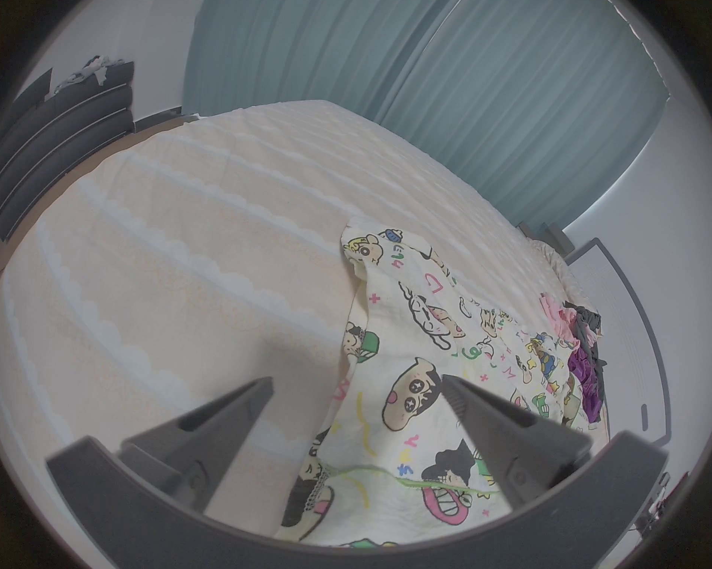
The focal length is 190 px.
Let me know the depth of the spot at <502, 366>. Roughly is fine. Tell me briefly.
That's 0.19 m.
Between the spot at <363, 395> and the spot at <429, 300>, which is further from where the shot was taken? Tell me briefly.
The spot at <429, 300> lies farther out.
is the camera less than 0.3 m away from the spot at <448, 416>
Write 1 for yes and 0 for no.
1
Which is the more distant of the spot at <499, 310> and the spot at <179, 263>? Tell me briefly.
Looks like the spot at <499, 310>.
